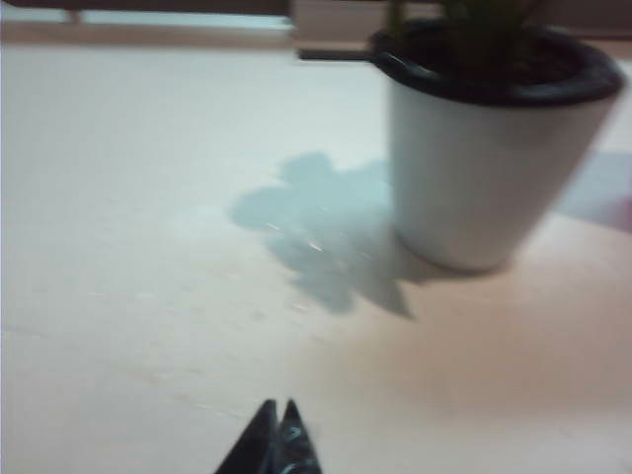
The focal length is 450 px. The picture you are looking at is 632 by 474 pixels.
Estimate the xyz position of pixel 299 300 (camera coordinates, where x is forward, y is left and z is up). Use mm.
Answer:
(277, 15, -39)

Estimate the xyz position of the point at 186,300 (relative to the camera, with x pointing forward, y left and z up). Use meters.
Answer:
(0.272, 0.084, -0.038)

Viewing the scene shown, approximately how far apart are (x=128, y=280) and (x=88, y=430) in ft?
0.319

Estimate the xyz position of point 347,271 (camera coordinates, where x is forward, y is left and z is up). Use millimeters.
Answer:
(300, -15, -22)

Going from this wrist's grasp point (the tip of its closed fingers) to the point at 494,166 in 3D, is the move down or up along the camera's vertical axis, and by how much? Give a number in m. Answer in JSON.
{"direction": "up", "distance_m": 0.075}

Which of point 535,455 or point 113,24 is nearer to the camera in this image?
point 535,455

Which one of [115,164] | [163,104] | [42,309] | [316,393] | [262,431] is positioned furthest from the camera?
[163,104]

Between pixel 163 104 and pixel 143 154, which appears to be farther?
pixel 163 104

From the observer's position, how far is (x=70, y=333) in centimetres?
24.9

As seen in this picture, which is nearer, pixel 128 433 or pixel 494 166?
pixel 128 433

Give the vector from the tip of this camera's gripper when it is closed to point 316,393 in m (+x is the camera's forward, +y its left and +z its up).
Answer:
(0.135, -0.005, -0.042)

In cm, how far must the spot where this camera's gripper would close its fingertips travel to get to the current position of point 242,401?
14.0

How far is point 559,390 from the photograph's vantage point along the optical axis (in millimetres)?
239

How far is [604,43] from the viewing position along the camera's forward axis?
772 millimetres

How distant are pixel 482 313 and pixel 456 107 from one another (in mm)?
131

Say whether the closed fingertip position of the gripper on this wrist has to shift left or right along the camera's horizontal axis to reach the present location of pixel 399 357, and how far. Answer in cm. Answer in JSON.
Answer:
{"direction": "right", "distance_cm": 5.1}

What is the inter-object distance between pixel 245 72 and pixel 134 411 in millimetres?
461

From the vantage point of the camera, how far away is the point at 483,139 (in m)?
0.220

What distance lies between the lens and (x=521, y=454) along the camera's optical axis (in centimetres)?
21.2

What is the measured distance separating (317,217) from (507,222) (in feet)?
0.454

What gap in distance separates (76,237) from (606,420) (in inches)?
13.29

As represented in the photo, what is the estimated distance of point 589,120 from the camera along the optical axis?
21.6 centimetres

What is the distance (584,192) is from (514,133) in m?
0.225

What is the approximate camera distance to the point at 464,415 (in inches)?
8.88

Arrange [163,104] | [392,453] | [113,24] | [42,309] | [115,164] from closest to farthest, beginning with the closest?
1. [392,453]
2. [42,309]
3. [115,164]
4. [163,104]
5. [113,24]

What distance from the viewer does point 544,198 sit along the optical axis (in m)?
0.253

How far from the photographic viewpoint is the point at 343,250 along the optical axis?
1.038 ft
